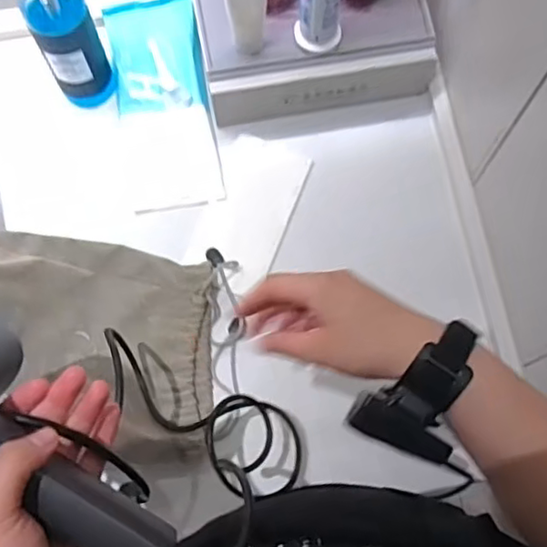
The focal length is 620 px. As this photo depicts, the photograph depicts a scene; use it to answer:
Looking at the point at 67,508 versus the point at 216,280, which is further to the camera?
the point at 216,280

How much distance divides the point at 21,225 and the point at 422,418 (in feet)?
1.637

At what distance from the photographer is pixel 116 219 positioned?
27.59 inches

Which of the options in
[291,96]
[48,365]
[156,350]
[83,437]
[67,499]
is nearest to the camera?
[67,499]

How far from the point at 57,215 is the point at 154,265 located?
13.6cm

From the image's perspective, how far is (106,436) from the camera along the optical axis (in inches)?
14.93

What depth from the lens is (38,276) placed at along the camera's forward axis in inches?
23.43

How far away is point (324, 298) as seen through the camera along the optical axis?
0.421 m

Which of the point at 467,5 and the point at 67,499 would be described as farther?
the point at 467,5

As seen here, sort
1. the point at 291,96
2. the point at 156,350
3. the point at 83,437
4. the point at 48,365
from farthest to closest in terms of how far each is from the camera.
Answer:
the point at 291,96 → the point at 156,350 → the point at 48,365 → the point at 83,437

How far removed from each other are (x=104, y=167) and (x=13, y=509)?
499 millimetres

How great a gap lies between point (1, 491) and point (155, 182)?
1.553 feet

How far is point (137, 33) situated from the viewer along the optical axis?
29.43 inches

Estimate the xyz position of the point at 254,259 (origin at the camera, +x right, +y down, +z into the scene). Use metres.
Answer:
(-0.021, -0.011, 0.678)

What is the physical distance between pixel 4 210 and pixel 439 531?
569 mm

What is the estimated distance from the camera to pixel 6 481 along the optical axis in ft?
0.990

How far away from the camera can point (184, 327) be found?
639mm

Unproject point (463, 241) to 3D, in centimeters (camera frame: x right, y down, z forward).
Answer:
(21.0, -3.1, 69.3)

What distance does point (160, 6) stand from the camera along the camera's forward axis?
761 millimetres

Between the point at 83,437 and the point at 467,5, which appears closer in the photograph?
the point at 83,437

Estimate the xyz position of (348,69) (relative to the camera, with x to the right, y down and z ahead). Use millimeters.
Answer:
(80, -213, 707)

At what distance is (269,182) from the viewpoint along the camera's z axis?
707 mm

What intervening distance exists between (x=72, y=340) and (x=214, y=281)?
0.160 meters
